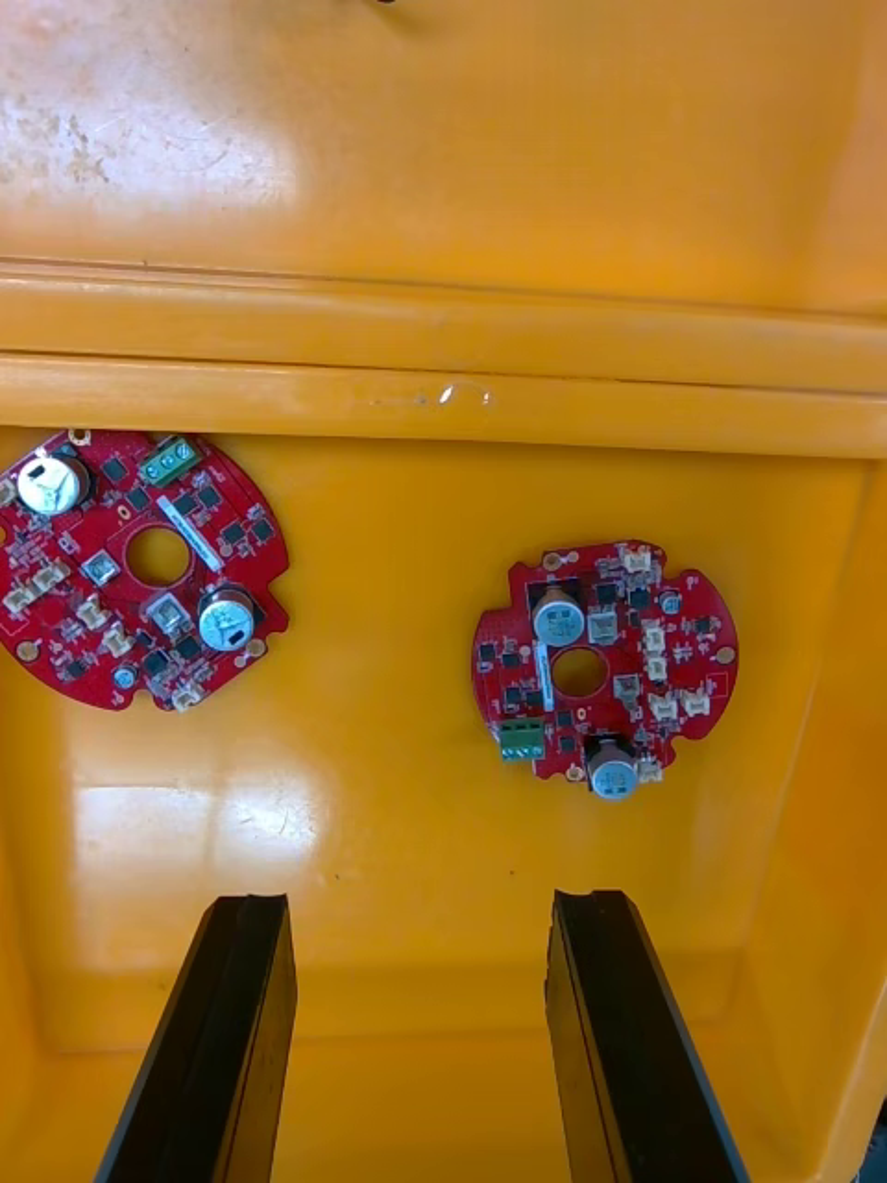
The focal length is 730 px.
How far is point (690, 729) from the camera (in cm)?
25.5
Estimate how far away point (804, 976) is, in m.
0.278
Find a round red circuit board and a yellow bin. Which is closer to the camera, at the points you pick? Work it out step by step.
Round red circuit board: at (664, 658), depth ≈ 24.6 cm
Yellow bin: at (435, 302), depth ≈ 15.6 cm
Compare the depths: 15.6 < 24.6
Answer: yellow bin
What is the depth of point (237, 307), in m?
0.152
